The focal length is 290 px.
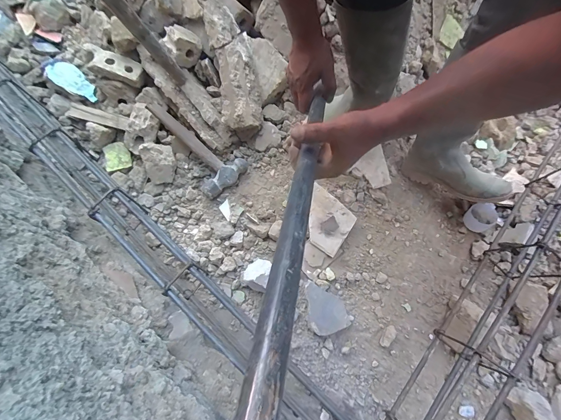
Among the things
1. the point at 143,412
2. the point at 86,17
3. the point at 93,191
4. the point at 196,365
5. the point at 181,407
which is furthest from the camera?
the point at 86,17

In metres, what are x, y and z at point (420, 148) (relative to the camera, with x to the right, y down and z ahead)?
(0.362, -0.158, 0.741)

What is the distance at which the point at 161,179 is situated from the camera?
820 mm

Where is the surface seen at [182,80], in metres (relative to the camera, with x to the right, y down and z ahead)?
(-0.276, -0.368, 0.858)

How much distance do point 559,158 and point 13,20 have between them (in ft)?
6.193

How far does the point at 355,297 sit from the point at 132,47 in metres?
0.956

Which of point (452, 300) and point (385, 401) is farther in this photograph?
point (452, 300)

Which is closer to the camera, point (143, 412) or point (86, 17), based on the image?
point (143, 412)

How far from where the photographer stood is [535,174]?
0.845 metres

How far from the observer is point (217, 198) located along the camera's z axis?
2.730ft

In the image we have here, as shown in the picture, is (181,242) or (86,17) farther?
(86,17)

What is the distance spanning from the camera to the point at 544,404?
2.063 ft

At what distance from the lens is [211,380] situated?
468mm

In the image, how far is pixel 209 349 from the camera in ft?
1.705

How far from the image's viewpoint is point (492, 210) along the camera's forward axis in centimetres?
78.2

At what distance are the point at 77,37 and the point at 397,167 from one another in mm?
1144

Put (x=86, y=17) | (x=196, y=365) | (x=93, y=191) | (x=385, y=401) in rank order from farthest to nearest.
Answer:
(x=86, y=17), (x=93, y=191), (x=385, y=401), (x=196, y=365)

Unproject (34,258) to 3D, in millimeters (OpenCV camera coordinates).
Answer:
(-283, 57, 351)

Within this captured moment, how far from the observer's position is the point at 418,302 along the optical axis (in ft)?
2.415

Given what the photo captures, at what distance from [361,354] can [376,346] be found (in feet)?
0.150

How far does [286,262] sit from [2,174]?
1.839ft

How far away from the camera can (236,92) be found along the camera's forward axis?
2.613ft

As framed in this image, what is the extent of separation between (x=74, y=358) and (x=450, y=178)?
2.663ft
